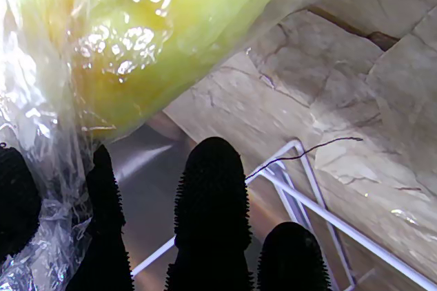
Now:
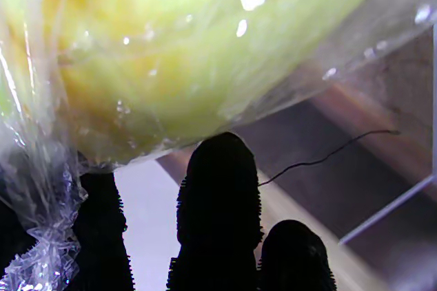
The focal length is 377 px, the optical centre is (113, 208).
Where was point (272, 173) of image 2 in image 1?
hidden
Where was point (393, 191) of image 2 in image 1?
out of view
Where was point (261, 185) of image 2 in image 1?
out of view
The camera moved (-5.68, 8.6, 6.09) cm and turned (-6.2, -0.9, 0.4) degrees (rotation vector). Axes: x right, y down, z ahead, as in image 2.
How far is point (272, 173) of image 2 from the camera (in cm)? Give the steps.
Match in image 1: hidden, so can't triangulate
Estimated depth ≈ 44.2 cm
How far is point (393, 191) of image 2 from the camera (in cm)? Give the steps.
Match in image 1: out of view, so can't triangulate
Estimated depth ≈ 39.8 cm
